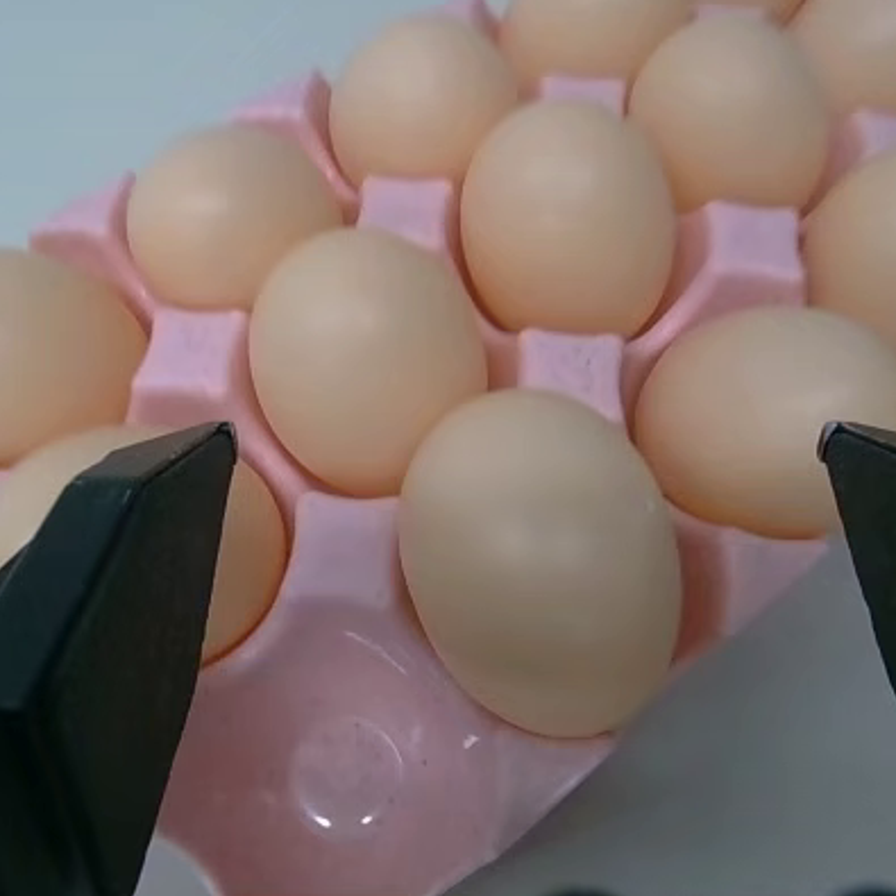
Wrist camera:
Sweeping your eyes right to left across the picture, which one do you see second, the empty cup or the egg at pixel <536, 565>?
The empty cup
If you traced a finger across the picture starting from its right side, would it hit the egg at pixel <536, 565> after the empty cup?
No
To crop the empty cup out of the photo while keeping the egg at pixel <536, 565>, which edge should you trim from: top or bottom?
Bottom
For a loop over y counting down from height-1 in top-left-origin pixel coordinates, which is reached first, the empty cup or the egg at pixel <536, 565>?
The empty cup
